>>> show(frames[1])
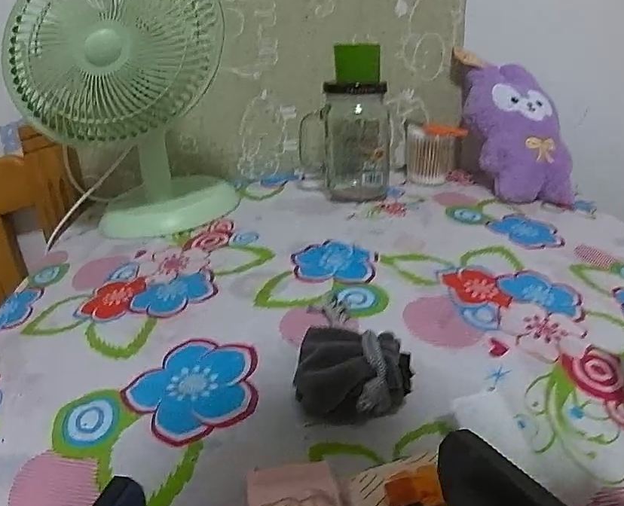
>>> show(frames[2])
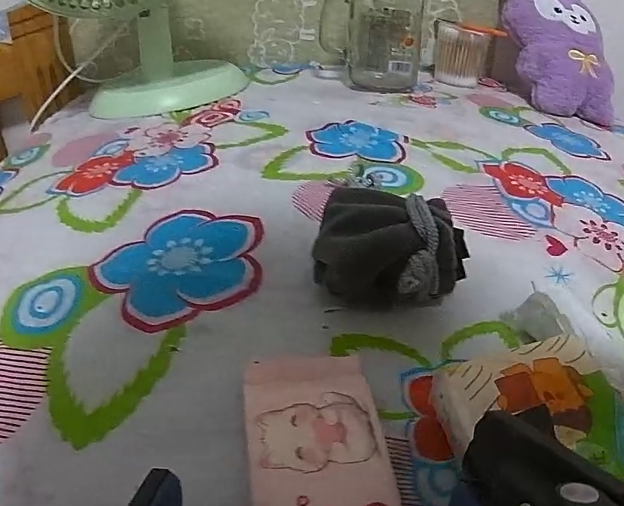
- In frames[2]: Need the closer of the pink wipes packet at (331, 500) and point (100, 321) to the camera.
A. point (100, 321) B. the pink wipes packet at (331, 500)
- B
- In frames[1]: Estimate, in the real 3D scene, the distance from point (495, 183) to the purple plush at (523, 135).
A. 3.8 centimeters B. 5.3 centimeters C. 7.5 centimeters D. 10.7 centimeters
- C
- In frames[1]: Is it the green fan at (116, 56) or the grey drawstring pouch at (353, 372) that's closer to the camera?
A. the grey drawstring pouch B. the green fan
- A
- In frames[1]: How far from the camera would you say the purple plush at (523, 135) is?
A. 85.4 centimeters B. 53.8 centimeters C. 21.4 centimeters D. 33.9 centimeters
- B
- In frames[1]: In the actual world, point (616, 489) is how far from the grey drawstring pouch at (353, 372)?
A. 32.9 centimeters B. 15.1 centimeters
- B
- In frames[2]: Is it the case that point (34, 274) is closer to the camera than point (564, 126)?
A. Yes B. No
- A
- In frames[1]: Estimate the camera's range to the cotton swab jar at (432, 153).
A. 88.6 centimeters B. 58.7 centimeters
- B
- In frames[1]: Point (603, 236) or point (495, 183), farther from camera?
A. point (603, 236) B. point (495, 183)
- B
